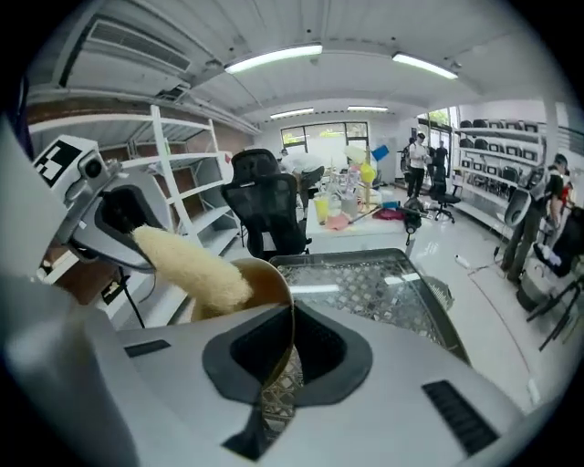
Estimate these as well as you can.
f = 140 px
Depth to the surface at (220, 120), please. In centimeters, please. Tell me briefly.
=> From the viewpoint of this photo, the surface at (220, 120) is 231.4 cm away.
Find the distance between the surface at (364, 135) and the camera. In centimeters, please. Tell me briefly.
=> The surface at (364, 135) has a depth from the camera of 372.9 cm.
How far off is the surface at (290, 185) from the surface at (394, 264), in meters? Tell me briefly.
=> The distance of the surface at (394, 264) from the surface at (290, 185) is about 0.627 m.
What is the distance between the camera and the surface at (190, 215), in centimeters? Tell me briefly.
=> The surface at (190, 215) appears at a camera distance of 180.4 cm.
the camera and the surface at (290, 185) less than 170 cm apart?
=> Yes
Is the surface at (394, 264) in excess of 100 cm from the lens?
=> No
